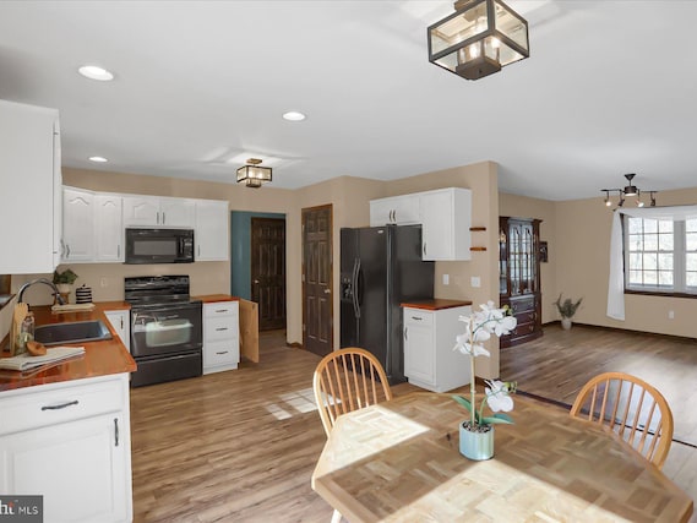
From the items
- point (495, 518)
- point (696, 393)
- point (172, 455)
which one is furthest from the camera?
point (696, 393)

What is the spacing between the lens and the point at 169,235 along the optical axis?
4732 mm

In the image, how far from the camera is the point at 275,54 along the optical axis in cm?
204

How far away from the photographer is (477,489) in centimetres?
123

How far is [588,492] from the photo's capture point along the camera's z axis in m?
1.20

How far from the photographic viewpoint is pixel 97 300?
467cm

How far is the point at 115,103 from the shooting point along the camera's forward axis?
8.87 ft

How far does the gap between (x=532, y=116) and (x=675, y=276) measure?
5.60 m

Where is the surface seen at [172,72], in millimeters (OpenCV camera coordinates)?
(-1003, -1074, 2252)

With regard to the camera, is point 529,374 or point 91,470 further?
point 529,374

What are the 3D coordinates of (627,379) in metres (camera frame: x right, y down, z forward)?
(1.28, 0.54, 1.81)

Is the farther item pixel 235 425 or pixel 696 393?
pixel 696 393

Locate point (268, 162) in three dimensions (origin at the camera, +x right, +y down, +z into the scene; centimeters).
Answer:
(-88, -110, 439)

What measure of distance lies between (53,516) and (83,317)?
2046 millimetres

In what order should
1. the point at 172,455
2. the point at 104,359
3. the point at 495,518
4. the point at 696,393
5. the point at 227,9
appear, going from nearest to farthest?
the point at 495,518
the point at 227,9
the point at 104,359
the point at 172,455
the point at 696,393

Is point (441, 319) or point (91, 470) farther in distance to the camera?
point (441, 319)

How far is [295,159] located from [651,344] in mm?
6223

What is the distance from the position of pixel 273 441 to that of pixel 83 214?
3.19 meters

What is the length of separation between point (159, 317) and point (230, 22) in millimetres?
3527

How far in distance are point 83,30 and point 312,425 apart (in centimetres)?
303

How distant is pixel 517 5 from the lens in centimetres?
168

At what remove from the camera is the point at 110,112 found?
2.86 metres

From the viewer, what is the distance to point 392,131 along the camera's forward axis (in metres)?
3.32
